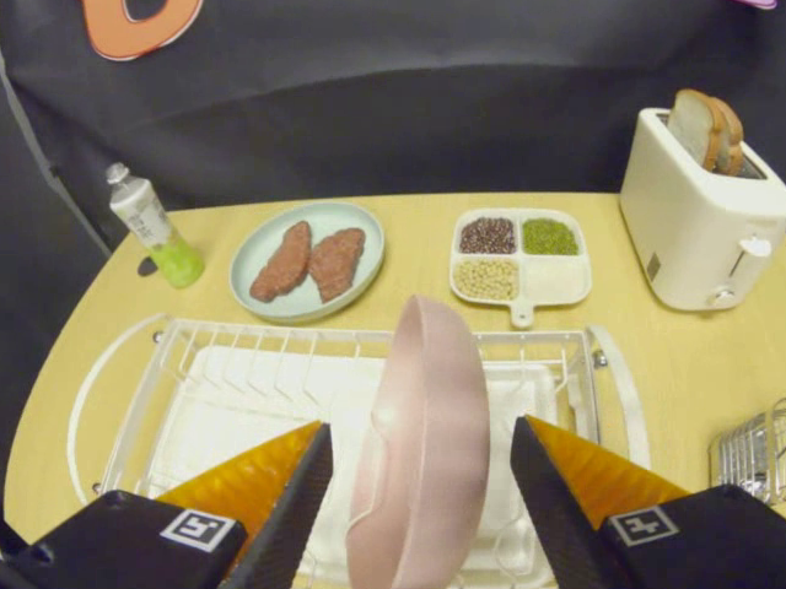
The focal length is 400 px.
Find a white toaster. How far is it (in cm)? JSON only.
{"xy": [704, 209], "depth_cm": 28.5}
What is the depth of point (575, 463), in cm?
10.5
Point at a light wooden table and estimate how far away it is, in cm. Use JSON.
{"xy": [682, 362], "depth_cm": 33.0}
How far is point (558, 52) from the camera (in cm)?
46.3
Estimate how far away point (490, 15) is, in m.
0.432
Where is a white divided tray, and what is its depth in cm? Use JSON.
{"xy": [520, 266], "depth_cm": 44.5}
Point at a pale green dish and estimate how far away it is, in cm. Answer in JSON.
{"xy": [307, 260], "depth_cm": 47.3}
